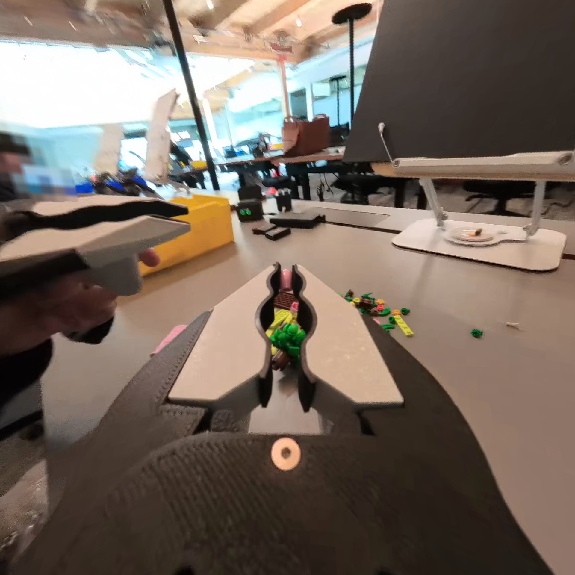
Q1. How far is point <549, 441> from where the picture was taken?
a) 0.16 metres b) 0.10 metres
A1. a

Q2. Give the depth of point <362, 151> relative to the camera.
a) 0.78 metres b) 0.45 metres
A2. b

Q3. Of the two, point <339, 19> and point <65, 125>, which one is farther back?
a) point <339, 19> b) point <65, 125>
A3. b

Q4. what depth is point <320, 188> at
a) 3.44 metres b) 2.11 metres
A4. b

